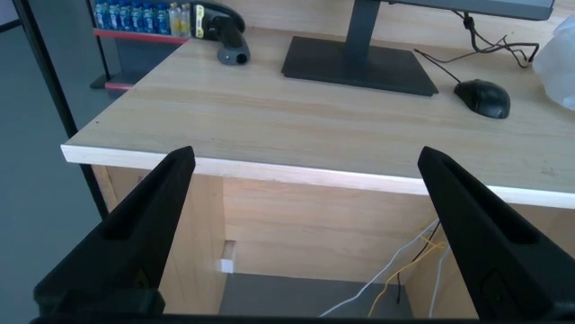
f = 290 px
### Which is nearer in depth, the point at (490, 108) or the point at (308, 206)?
Of the point at (490, 108) and the point at (308, 206), nearest the camera position is the point at (490, 108).

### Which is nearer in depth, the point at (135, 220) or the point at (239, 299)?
Of the point at (135, 220) and the point at (239, 299), nearest the camera position is the point at (135, 220).

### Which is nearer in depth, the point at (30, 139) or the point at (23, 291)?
Of the point at (30, 139) and the point at (23, 291), nearest the camera position is the point at (23, 291).

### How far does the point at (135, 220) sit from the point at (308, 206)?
Measured point to point, the point at (308, 206) and the point at (135, 220) are 85.7 centimetres apart.

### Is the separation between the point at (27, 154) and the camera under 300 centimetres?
yes

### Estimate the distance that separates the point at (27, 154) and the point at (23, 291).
The Euclidean distance from the point at (27, 154) to the point at (23, 291) measures 75.8 centimetres.

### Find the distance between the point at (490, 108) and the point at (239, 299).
The real-world distance between the point at (490, 108) and the point at (239, 299) is approximately 102.0 centimetres.

